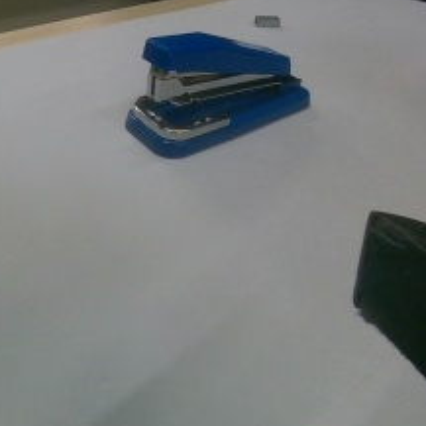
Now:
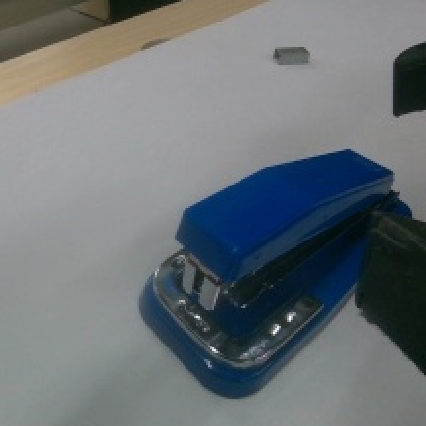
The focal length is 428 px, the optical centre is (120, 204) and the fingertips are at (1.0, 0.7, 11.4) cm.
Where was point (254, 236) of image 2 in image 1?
[182, 47]
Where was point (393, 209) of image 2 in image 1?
[296, 92]
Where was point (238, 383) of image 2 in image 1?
[171, 148]
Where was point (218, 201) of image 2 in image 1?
[166, 37]
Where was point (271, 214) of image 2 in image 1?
[194, 44]
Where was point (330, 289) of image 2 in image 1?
[239, 117]
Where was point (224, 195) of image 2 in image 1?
[171, 36]
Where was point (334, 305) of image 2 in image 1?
[240, 125]
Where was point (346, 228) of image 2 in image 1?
[257, 86]
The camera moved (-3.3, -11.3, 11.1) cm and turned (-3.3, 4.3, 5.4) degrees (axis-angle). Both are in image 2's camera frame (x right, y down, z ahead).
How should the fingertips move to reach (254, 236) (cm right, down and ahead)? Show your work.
Match in image 1: (182, 47)
Lens distortion: small
Without the rotation = (182, 47) rotated by (3.3, -4.3, -5.4) degrees = (134, 16)
Disparity in y = 16 - 236 = -220 px
Pixels from centre = 16 - 204 = -188 px
Depth = (focal length × move down - pixels from centre × move ahead) / disparity = (428 × (-11.3) - (-188) × 11.1) / (-220) = (-4836.4 - (-2086.8)) / (-220) = -2749.6 / (-220) = 12.5 cm
Right of the camera = (x - centre x) × depth / focal length = (254 - 120) × 12.5 / 428 = 3.9 cm
Down from the camera = (y - centre y) × depth / focal length = (236 - 204) × 12.5 / 428 = 0.9 cm
From the fingertips = (right, down, depth) - fingertips = (3.9, 0.9, 12.5) - (1.0, 0.7, 11.4) = (2.9, 0.2, 1.1) cm
Between the fingers? maybe
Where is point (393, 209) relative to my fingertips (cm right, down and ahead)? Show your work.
Match in image 1: (296, 92)
Lens distortion: small
Without the rotation = (296, 92) rotated by (3.3, -4.3, -5.4) degrees = (250, 54)
Disparity in y = 54 - 209 = -155 px
Pixels from centre = 54 - 204 = -150 px
Depth = (focal length × move down - pixels from centre × move ahead) / disparity = (428 × (-11.3) - (-150) × 11.1) / (-155) = (-4836.4 - (-1665)) / (-155) = -3171.4 / (-155) = 20.5 cm
Right of the camera = (x - centre x) × depth / focal length = (393 - 120) × 20.5 / 428 = 13.1 cm
Down from the camera = (y - centre y) × depth / focal length = (209 - 204) × 20.5 / 428 = 0.2 cm
From the fingertips = (right, down, depth) - fingertips = (13.1, 0.2, 20.5) - (1.0, 0.7, 11.4) = (12.1, -0.5, 9.1) cm
Between the fingers? no
